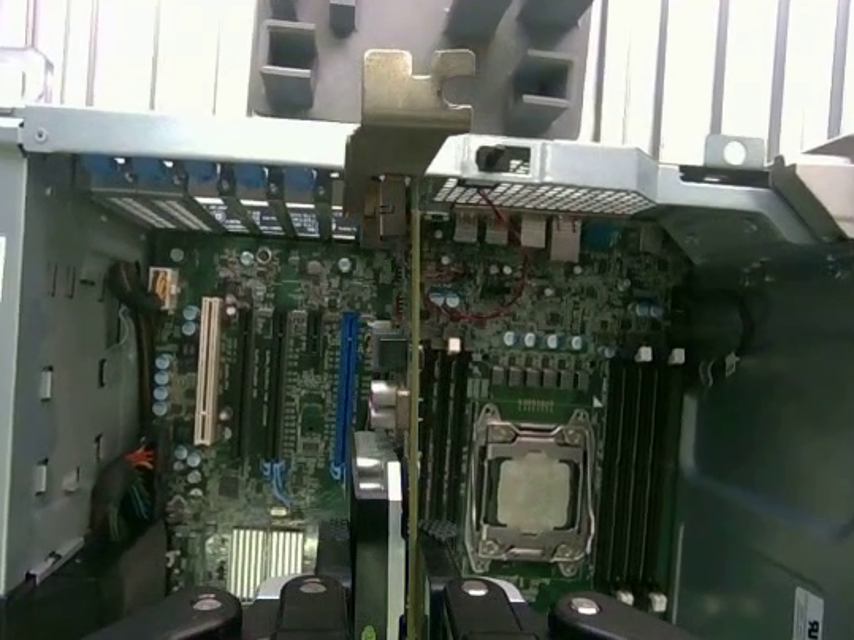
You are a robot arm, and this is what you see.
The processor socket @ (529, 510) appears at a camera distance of 37.3 centimeters.
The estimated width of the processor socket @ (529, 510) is 7.5 centimeters.
